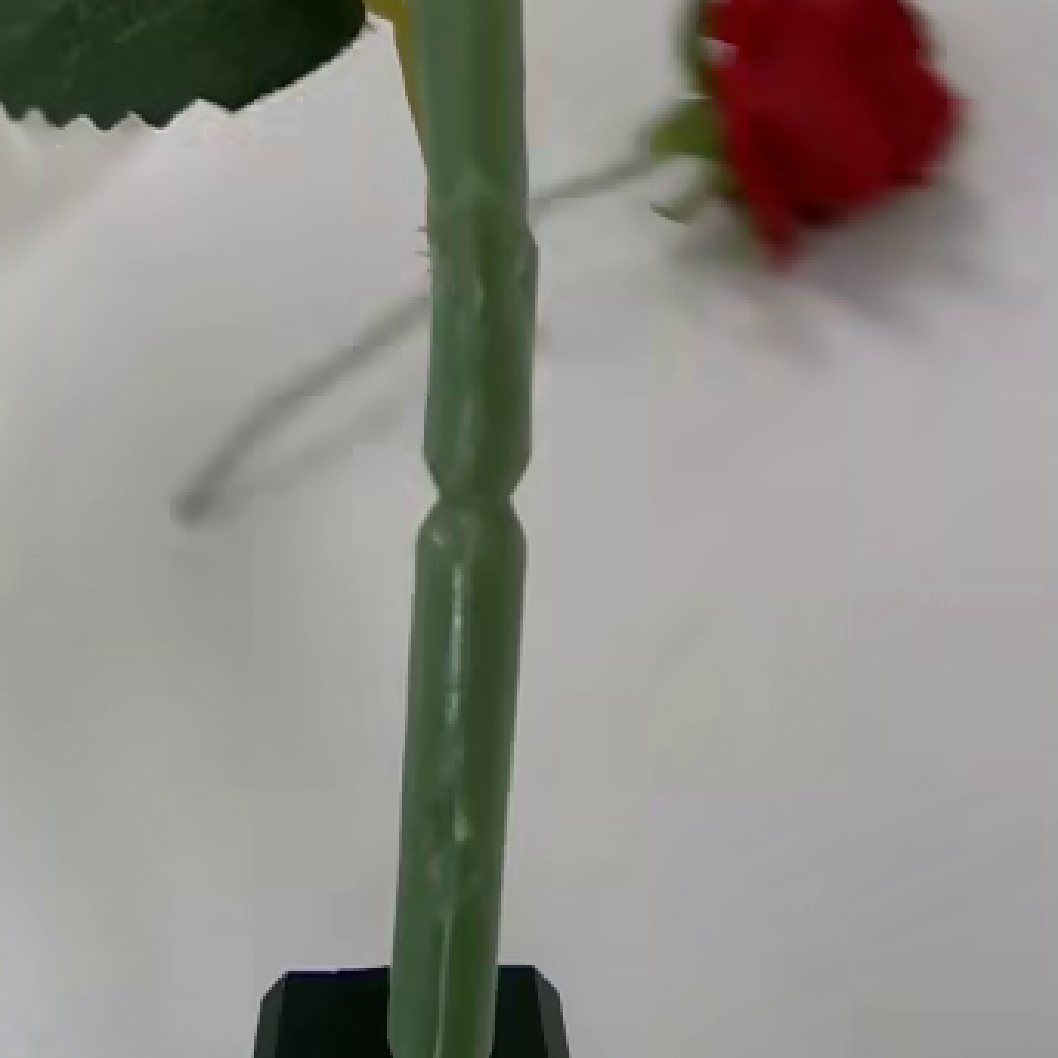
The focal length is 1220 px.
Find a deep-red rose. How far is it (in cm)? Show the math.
Pixel: (821, 91)
Edges: (722, 125), (928, 47)
Span in pixels = sqrt((928 - 722)^2 + (125 - 47)^2) = 220 px
Physical span ≈ 5.5 cm
Distance from the camera = focal length * physical span / span in pixels = 1220 * 5.5 / 220 = 30.5 cm
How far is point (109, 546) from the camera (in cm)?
48.7
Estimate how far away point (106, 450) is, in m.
0.522
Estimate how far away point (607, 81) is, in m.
0.447
